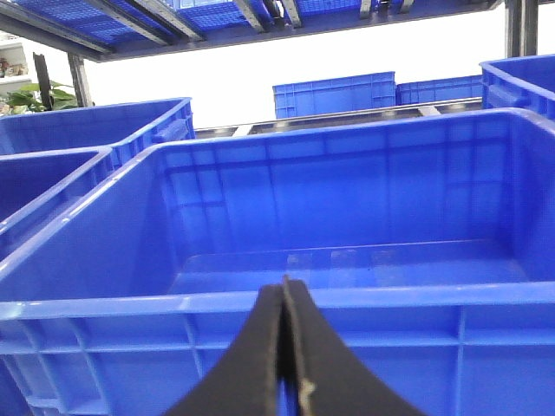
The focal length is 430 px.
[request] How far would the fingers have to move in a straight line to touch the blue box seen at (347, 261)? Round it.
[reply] 42cm
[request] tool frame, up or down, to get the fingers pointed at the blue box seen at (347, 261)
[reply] down
